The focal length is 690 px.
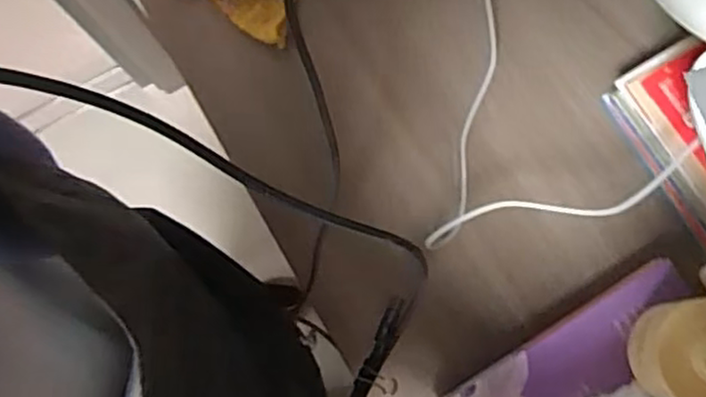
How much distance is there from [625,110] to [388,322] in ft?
1.05

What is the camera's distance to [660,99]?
579 millimetres

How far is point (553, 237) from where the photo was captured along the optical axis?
62.8 centimetres

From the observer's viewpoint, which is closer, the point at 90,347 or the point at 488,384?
the point at 90,347

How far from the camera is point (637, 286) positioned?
0.56 metres

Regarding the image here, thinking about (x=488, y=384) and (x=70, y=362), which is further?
(x=488, y=384)

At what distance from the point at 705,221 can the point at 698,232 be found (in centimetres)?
1.8

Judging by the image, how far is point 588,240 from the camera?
62.4 cm

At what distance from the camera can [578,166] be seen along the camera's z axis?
2.121 ft

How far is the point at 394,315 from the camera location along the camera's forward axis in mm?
474

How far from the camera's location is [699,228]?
23.18 inches

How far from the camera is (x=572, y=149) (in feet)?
2.14

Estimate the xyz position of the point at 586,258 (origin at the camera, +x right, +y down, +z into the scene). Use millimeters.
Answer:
(218, 55, 624)

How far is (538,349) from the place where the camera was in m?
0.55

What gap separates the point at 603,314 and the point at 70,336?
411 mm

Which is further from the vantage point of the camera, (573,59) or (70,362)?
(573,59)

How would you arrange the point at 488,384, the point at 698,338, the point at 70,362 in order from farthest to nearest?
1. the point at 488,384
2. the point at 698,338
3. the point at 70,362

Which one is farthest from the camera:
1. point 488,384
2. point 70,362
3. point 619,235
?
point 619,235

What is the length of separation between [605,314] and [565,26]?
0.31m

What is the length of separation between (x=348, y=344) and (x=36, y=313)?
395 mm

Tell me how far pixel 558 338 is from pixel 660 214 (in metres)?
0.17

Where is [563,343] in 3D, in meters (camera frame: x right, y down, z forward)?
(0.171, 0.116, 0.549)

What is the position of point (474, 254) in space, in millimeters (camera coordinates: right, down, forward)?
(114, 51, 632)
